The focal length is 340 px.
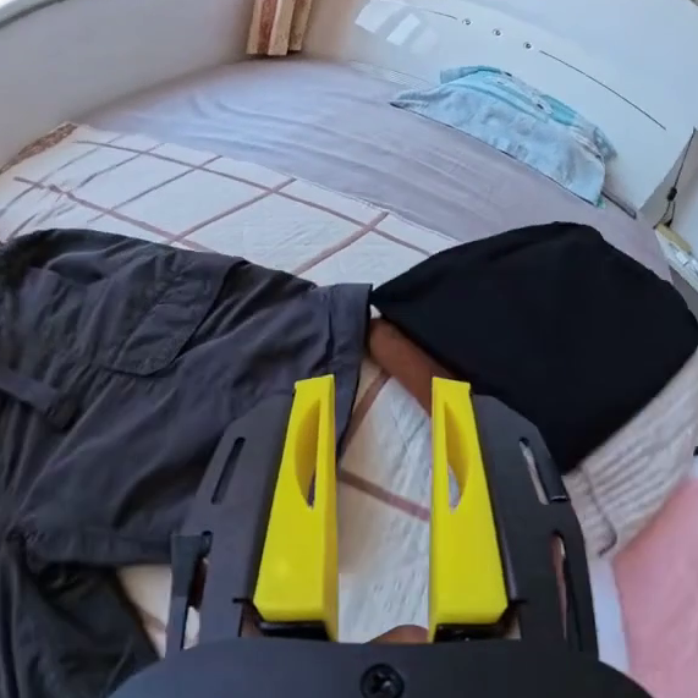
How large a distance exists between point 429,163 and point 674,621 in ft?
3.032

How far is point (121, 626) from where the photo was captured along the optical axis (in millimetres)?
166

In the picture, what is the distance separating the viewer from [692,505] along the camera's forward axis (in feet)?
0.579

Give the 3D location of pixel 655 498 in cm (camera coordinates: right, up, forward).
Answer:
(22.7, -9.8, 16.9)

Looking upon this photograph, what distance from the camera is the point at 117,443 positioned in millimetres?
243

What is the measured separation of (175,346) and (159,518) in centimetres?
16.1

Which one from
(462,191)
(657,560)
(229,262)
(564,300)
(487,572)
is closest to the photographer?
(487,572)

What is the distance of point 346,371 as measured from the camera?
1.046 ft

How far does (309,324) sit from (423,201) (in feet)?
1.398

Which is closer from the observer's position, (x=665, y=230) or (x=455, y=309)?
(x=455, y=309)

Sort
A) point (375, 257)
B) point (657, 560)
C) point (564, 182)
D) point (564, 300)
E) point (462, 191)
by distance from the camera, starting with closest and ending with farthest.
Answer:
point (657, 560) → point (564, 300) → point (375, 257) → point (462, 191) → point (564, 182)

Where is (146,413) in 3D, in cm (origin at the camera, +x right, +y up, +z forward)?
(-17.6, -4.7, 26.6)

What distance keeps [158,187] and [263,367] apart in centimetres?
46.5

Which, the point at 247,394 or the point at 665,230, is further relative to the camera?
the point at 665,230

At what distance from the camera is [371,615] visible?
21.0 centimetres

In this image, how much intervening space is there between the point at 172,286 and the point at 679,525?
1.763 ft

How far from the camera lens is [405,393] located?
1.138 ft

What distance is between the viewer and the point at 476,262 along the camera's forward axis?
1.099ft

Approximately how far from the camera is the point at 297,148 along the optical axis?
27.25 inches

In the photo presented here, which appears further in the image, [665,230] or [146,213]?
[665,230]

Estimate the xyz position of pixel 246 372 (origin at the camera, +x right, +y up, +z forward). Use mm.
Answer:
(-92, -18, 301)

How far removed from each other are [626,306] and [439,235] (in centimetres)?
34.4

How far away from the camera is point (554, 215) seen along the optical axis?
29.99 inches
